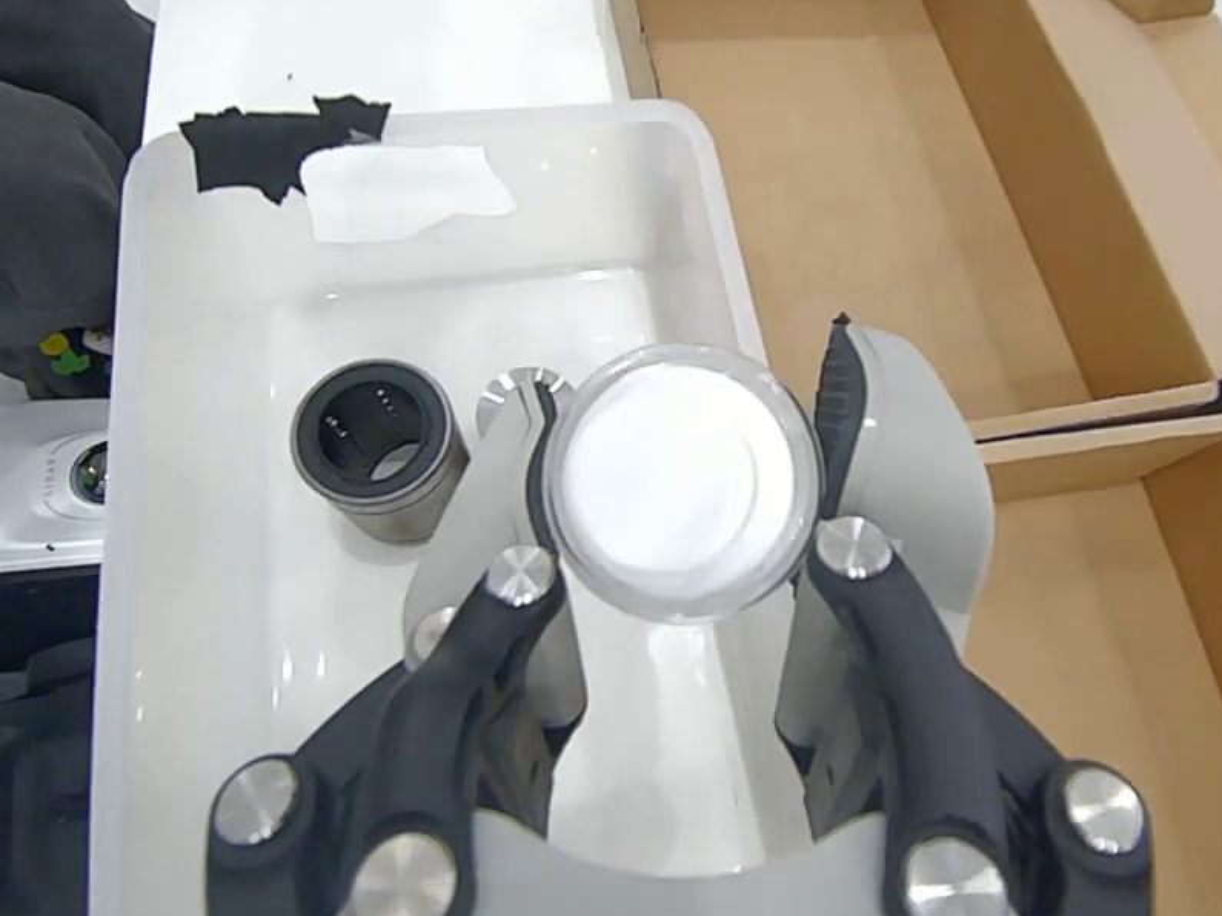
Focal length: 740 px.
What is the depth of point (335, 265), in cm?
31.5
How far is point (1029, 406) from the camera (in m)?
0.364
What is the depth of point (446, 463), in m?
0.250
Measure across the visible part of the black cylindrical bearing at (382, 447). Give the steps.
True size ≈ 5.0 cm
Edge pixels: (333, 506), (435, 385)
Size in pixels = √((435 − 333)² + (506 − 385)²) = 158 px
